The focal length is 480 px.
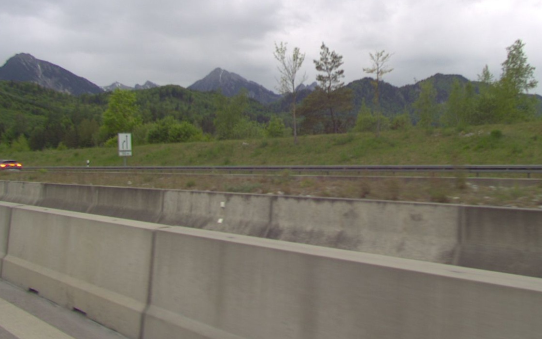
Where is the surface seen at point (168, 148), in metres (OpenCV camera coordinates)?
(-10.51, -2.19, 50.96)

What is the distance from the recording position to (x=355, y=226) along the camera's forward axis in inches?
283

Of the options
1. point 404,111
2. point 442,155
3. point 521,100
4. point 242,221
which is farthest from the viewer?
point 404,111

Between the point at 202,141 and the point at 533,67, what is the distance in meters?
30.3

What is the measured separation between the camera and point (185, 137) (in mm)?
57265

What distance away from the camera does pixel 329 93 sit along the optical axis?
41742 millimetres

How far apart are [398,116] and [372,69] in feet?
20.3

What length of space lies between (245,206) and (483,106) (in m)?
28.5

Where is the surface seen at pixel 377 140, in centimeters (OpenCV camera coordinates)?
(716, -190, 3173)

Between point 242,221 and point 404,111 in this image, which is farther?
point 404,111

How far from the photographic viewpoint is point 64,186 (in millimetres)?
14920

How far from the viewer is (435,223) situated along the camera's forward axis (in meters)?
6.28

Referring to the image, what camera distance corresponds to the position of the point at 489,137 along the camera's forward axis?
1057 inches

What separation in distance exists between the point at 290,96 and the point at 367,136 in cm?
711

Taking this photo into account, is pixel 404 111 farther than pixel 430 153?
Yes

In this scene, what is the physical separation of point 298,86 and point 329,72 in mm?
6575

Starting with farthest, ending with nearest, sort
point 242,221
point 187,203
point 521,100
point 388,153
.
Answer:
point 521,100
point 388,153
point 187,203
point 242,221

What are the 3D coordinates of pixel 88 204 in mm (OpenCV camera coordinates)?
(-4984, 926, 13666)

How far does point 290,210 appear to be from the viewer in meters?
8.19

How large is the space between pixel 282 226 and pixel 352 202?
1508mm

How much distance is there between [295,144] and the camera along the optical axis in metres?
37.0

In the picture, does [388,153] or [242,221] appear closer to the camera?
[242,221]

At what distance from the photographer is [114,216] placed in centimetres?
1226
